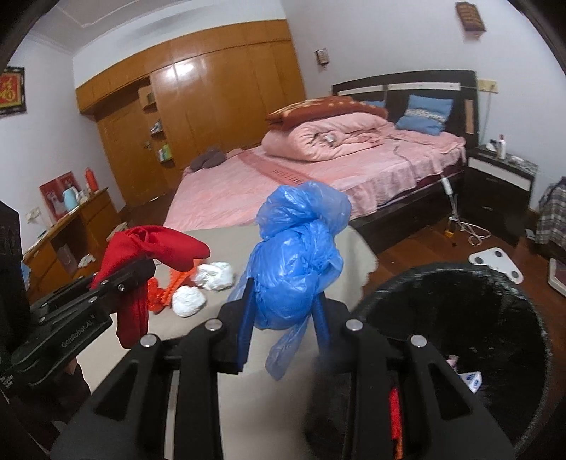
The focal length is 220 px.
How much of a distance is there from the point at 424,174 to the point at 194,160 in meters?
1.903

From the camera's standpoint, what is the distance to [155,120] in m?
2.574

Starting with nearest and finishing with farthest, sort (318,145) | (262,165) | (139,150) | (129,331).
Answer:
1. (129,331)
2. (318,145)
3. (262,165)
4. (139,150)

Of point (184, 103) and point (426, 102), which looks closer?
point (426, 102)

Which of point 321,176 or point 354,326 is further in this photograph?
point 321,176

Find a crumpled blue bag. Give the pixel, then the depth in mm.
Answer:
[297,255], 107 mm

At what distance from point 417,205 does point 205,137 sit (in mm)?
2912

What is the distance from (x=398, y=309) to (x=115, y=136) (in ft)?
13.948

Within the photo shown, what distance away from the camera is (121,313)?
0.396 feet

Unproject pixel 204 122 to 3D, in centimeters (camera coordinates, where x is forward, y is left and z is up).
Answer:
(273.9, 116.5, 160.4)

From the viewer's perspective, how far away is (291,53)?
260.8 centimetres

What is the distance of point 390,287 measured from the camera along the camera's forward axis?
0.263 m

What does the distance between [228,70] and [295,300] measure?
137.39 inches

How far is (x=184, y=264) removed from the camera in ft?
0.562

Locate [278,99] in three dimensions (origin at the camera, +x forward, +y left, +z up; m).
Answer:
(2.951, 0.086, 2.077)

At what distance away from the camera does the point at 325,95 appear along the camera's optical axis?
258.5 centimetres

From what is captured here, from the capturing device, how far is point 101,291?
0.321 feet

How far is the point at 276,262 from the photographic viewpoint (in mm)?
110
